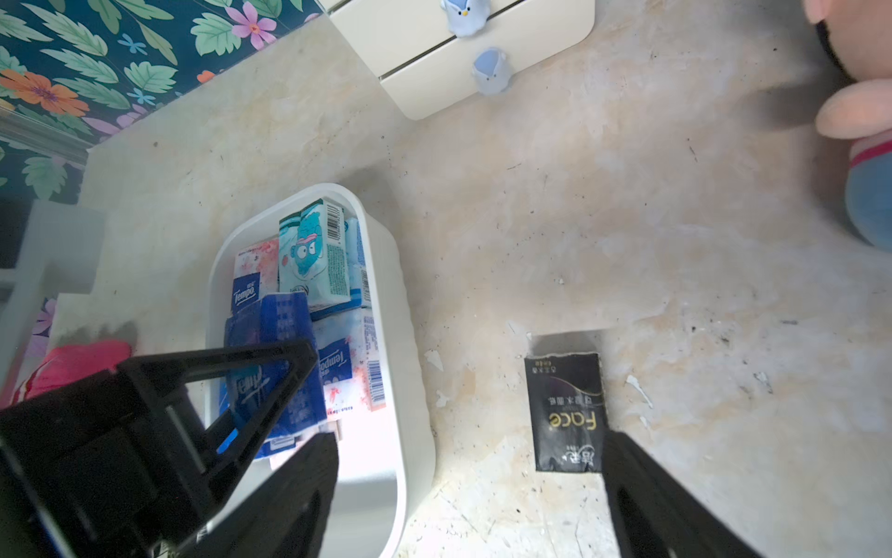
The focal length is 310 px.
Query: In image coordinates where x increases rightward, what sign, negative or positive, does the horizontal displacement from the blue packet at pixel (283, 315) to the black packet at pixel (565, 390) have?
Result: positive
Query: If the blue packet at pixel (283, 315) were pushed directly away from the black packet at pixel (565, 390), would it move to the right or left in the image?
Result: left
